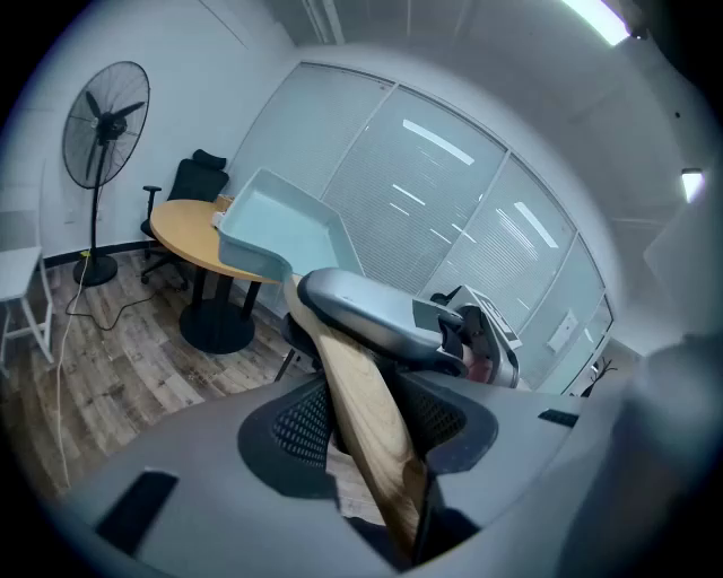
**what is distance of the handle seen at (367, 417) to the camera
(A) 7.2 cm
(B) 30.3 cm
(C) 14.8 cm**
(A) 7.2 cm

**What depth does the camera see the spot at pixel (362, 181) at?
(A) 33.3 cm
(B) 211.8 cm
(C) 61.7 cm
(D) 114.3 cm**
(D) 114.3 cm

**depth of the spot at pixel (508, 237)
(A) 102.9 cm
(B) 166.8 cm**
(A) 102.9 cm

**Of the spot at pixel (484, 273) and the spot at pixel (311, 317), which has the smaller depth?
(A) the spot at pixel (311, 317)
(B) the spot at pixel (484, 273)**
(A) the spot at pixel (311, 317)

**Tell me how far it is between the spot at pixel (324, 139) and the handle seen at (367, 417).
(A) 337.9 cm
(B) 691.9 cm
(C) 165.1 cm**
(C) 165.1 cm

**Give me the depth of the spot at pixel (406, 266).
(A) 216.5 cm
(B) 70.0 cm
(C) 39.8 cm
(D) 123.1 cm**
(D) 123.1 cm

